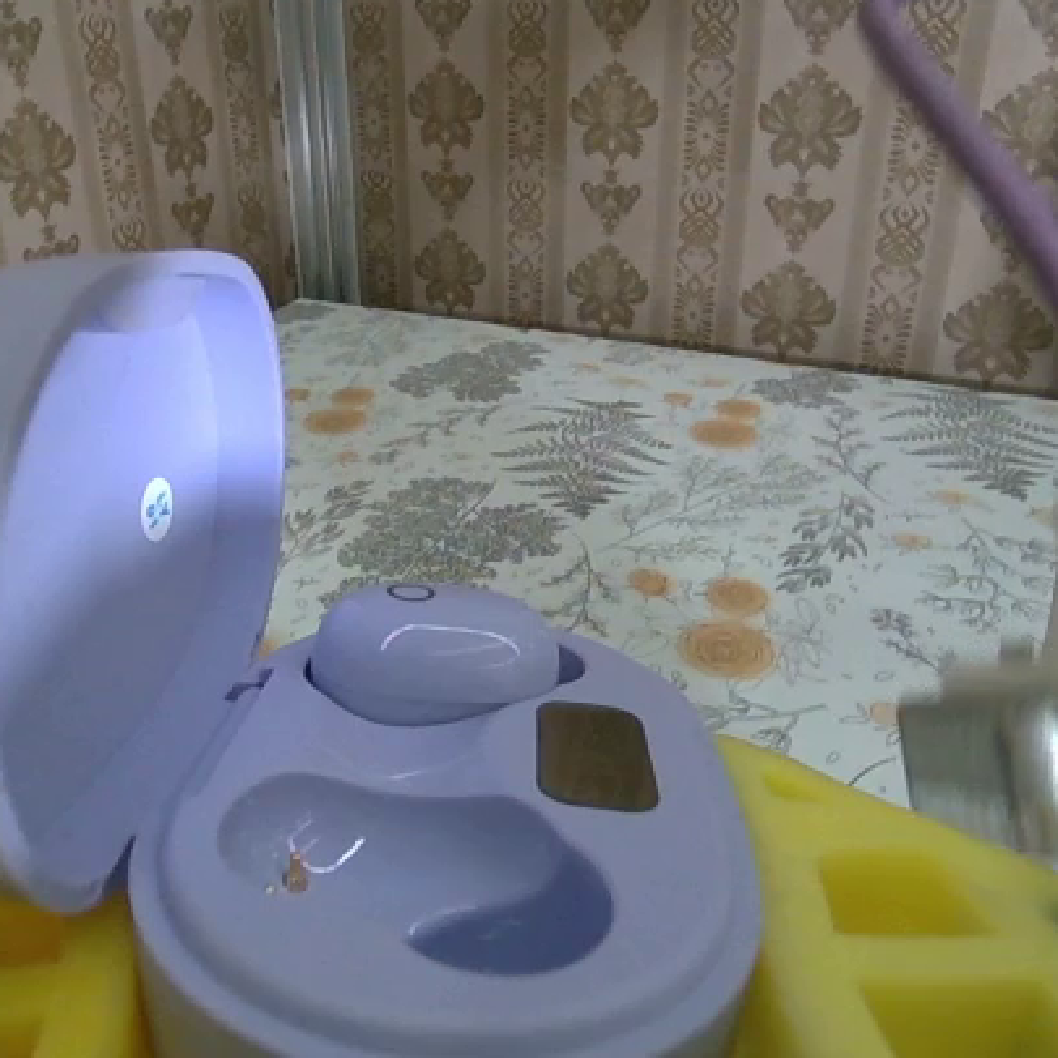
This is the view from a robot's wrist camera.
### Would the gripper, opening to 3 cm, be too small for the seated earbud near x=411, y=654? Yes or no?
no

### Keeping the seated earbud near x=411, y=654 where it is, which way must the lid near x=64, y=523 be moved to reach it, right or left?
right

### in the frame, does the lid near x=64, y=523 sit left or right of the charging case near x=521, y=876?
left

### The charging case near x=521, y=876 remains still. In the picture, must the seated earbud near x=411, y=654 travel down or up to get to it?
down

